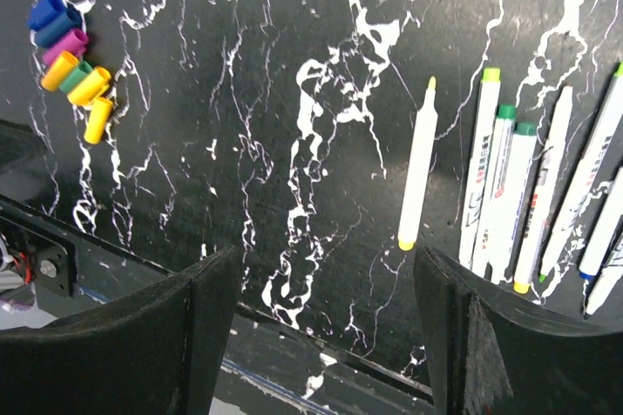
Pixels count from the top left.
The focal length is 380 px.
how far ahead along the gripper direction is the white pen at <490, 79>
I need it in centimetres.

10.8

What lateral correction lines the TCP up with the white pen at <490, 79>? I need it in centimetres. Count right as positive.

9.0

